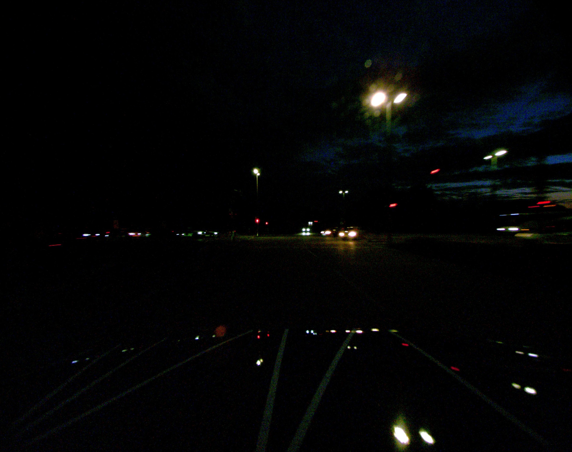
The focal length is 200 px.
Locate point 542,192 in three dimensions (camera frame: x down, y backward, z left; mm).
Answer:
(-2924, -16485, -20980)

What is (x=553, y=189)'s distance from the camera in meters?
16.1

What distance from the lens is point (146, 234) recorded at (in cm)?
2985

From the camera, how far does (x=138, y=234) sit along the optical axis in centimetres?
2700

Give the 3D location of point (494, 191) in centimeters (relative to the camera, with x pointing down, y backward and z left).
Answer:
(-517, -2813, -2902)

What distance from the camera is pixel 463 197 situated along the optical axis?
3327 cm

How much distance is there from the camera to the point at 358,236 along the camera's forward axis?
22260mm

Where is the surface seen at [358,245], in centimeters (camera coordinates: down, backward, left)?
(141, -1660, -588)

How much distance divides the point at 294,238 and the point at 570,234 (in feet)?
71.8

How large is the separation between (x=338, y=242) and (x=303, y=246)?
5.50 m

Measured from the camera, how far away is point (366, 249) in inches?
537

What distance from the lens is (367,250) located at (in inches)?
508

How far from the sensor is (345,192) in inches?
1991

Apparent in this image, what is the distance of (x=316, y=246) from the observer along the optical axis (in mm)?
16207

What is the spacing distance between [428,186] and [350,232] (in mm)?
43620
